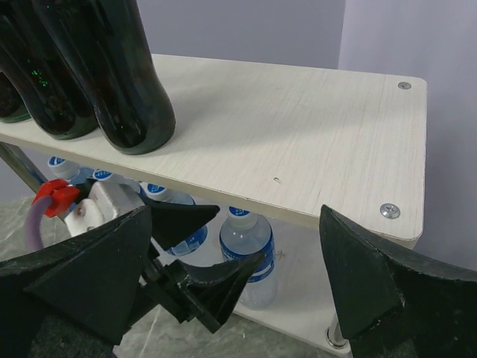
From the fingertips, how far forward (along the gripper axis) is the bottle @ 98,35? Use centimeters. Looks like 10.9cm.
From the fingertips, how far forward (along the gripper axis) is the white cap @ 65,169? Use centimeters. Looks like 17.4cm.
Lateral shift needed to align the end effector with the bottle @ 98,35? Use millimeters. From here, 90mm to the left.
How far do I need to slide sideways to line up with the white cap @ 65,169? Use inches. That's 9.3in to the left.
